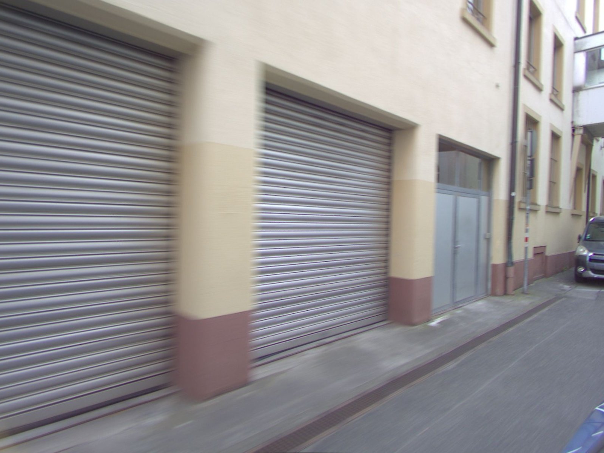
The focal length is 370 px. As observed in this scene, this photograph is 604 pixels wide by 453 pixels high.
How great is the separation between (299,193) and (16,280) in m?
2.71

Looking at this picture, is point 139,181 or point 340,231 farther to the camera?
point 340,231

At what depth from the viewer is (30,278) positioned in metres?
2.65

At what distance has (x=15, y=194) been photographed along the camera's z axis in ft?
8.46

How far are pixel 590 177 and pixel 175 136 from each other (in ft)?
50.7

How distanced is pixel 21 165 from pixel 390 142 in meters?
4.52

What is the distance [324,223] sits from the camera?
4.69 metres

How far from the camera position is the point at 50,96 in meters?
2.69

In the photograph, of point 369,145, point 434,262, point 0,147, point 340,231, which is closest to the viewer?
point 0,147

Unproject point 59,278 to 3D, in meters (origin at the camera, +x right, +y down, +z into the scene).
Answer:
(-1.77, 0.36, 2.76)

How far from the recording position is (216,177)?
315cm

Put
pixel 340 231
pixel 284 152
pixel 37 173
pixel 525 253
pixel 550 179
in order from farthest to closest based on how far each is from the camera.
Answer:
1. pixel 550 179
2. pixel 525 253
3. pixel 340 231
4. pixel 284 152
5. pixel 37 173

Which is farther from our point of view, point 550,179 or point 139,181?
point 550,179

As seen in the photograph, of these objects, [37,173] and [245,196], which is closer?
[37,173]

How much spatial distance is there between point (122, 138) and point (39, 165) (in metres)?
0.62

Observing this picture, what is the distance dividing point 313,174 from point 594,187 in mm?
15267

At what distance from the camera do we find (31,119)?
2637 mm

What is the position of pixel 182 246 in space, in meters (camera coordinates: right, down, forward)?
(-1.04, 0.17, 3.29)

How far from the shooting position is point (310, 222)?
4.51 m

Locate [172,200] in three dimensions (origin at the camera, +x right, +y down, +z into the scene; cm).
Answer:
(-115, -22, 333)

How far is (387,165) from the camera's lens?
5.67 meters

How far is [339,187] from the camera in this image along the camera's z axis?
481 centimetres

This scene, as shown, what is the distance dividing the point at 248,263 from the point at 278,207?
2.24 ft
